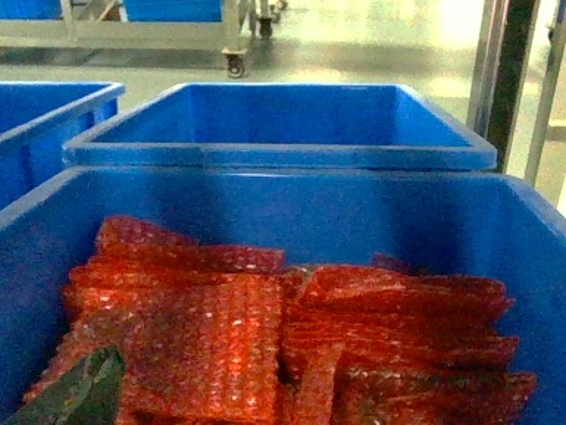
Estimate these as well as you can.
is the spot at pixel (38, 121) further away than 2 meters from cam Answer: no
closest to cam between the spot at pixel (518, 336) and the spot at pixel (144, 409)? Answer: the spot at pixel (144, 409)
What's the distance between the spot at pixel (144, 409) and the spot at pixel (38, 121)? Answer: 0.431 meters
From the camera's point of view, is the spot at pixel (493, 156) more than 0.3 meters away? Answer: yes
